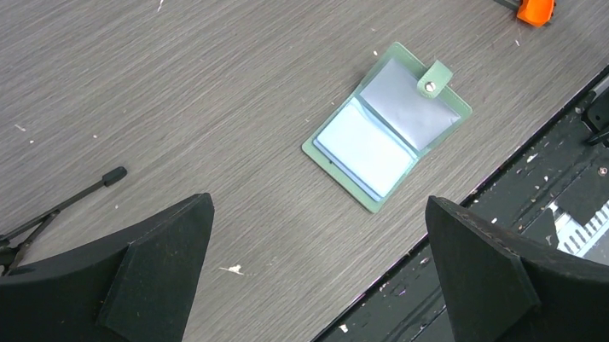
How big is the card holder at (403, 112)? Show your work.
Real size ≈ 15.3 cm
Opposite edges: (338, 181), (444, 65)
Size in pixels = √((444 - 338)² + (181 - 65)²) = 157 px
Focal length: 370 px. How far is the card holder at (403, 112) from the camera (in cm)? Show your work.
Distance from the camera = focal length × real size / size in pixels = 370 × 15.3 / 157 = 36.1 cm
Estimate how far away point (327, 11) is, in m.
0.423
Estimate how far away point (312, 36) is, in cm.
41.4
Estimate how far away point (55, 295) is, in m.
0.062
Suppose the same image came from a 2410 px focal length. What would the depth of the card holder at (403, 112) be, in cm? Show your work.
Distance from the camera = focal length × real size / size in pixels = 2410 × 15.3 / 157 = 234.9 cm
